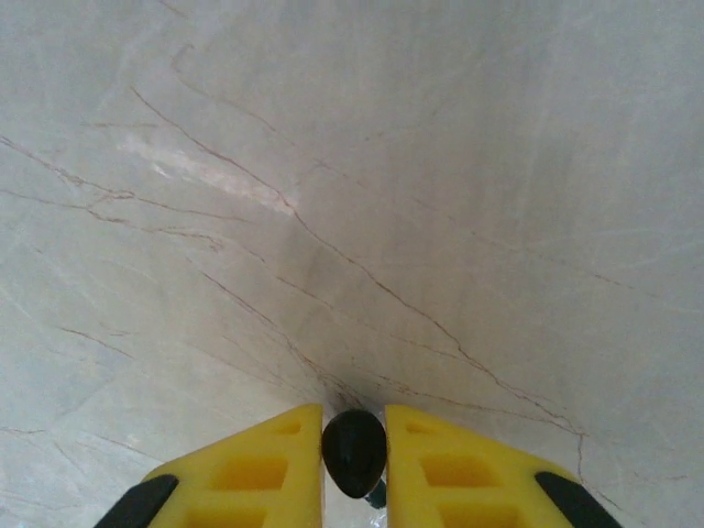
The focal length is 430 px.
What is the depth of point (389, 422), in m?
0.080
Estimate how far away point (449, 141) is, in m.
0.063
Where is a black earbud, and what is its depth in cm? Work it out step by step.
Location: (354, 454)
Edge pixels: (354, 408), (354, 498)
Apparent size = 498 − 408 = 90 px
True size ≈ 1.7 cm
Depth = focal length × true size / apparent size = 430 × 1.7 / 90 = 8.1 cm
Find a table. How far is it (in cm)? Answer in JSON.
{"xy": [439, 165], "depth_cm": 6.5}
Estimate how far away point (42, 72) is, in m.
0.068
